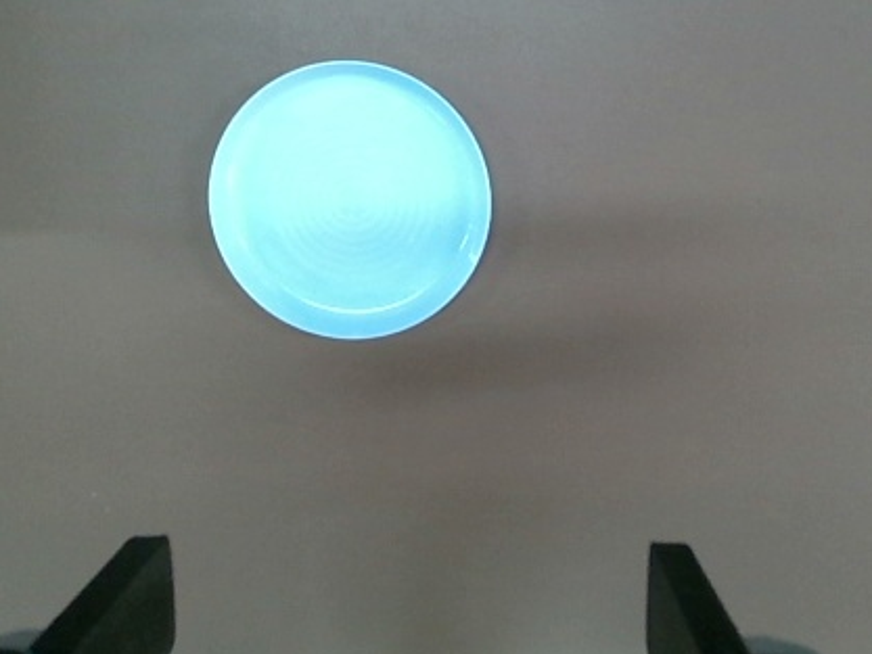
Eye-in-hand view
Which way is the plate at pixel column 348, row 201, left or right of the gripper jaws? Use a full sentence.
In the photo, the plate at pixel column 348, row 201 is found to the left of the gripper.
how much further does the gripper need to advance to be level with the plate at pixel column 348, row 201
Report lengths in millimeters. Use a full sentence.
Only counting the approach direction, the plate at pixel column 348, row 201 is forward of the fingertip plane by 392 millimeters.
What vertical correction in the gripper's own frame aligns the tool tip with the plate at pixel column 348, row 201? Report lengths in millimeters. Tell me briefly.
Go 60 millimeters up.
